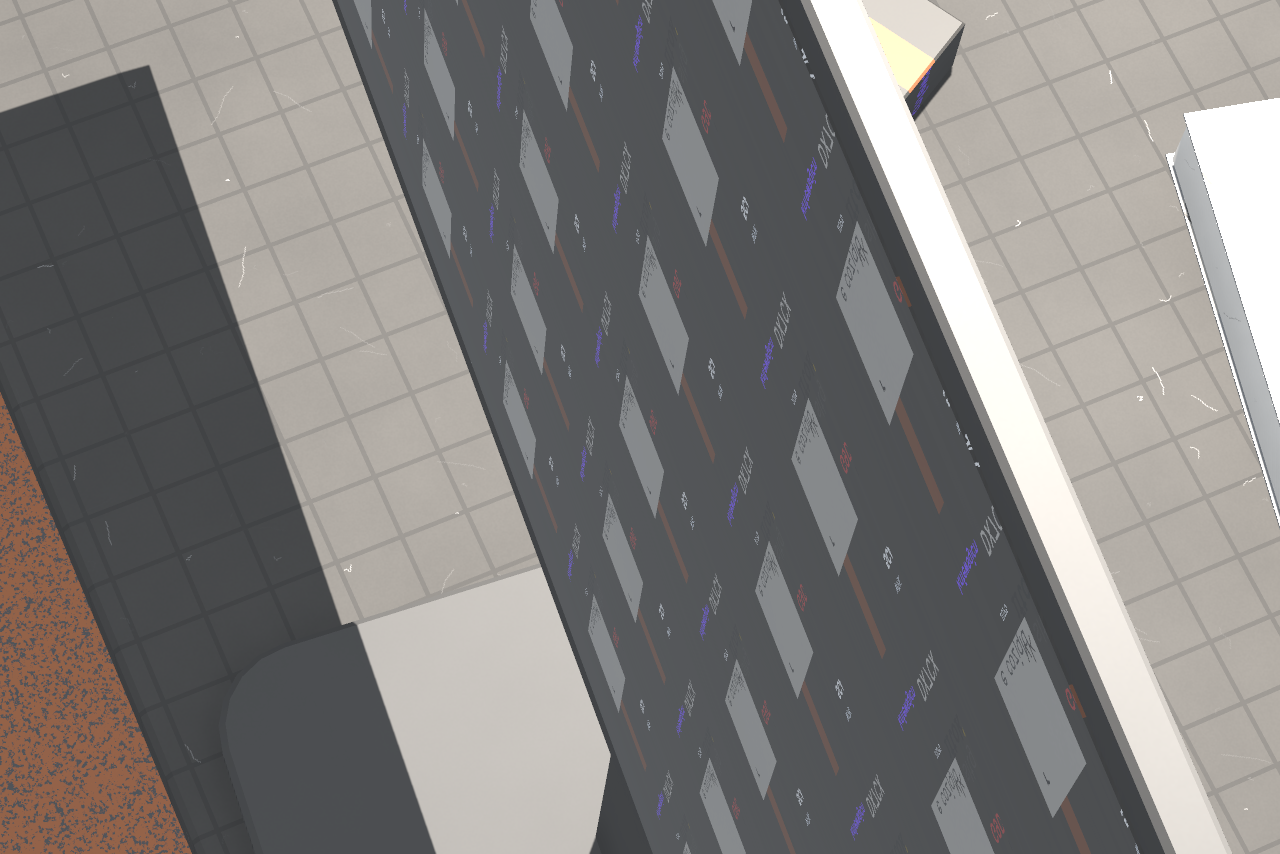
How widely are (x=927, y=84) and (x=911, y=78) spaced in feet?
0.05

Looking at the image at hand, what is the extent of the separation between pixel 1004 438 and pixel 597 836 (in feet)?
1.71

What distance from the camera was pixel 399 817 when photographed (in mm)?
949

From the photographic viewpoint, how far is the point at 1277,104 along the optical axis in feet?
3.40

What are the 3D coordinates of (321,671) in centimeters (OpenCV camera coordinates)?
(-9.0, 6.9, 96.4)

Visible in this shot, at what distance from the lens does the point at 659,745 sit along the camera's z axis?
747mm

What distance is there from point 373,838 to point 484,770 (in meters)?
0.04

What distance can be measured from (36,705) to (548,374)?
1016 mm

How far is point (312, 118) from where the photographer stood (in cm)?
104.4

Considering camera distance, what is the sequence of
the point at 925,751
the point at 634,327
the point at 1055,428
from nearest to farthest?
the point at 925,751 < the point at 634,327 < the point at 1055,428

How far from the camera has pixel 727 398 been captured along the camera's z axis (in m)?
0.58

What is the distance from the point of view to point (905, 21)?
1039 mm

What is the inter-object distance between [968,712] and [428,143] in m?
0.35

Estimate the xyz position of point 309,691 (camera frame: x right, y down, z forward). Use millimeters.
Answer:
(-93, 75, 961)

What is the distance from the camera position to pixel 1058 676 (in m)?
0.44

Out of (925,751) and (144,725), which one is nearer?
(925,751)

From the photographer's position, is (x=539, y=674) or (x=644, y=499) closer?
(x=644, y=499)

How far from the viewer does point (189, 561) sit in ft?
3.23

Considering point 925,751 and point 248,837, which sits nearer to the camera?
point 925,751

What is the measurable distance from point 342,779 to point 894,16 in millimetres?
289

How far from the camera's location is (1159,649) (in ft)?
3.26

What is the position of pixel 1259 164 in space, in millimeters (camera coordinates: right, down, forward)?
(187, -79, 1028)

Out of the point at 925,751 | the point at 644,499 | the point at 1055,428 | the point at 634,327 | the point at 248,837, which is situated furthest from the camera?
the point at 1055,428
